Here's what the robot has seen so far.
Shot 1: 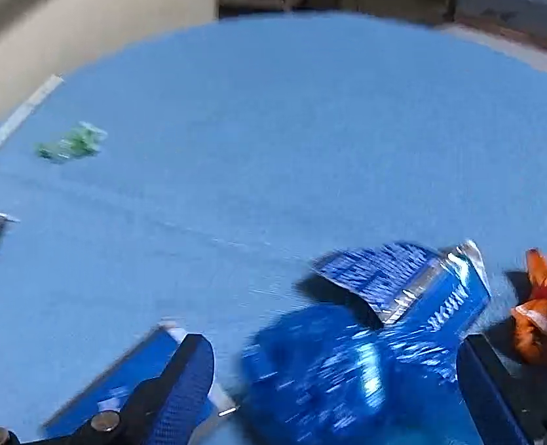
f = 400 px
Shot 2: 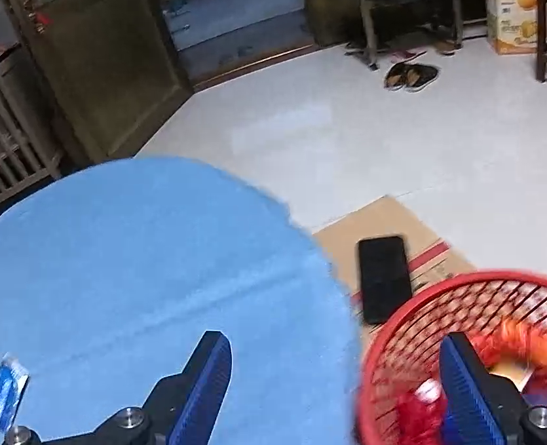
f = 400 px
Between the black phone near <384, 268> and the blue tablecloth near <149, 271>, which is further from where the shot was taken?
The more distant is the black phone.

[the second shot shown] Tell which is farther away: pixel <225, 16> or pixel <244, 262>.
Pixel <225, 16> lies farther out.

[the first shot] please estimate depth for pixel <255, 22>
22 in or so.

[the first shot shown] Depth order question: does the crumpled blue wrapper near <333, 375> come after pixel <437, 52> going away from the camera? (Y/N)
N

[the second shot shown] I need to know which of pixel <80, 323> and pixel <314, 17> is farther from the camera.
Pixel <314, 17> is deeper.

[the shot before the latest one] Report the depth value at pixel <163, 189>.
It's about 12 in away.

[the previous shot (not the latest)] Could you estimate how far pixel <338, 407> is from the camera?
About 6 in from the camera.

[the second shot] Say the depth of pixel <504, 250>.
Its depth is about 40 in.

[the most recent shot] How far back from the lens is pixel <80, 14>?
Roughly 68 in from the viewpoint.

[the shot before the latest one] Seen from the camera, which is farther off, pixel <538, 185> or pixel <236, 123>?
It's pixel <236, 123>.

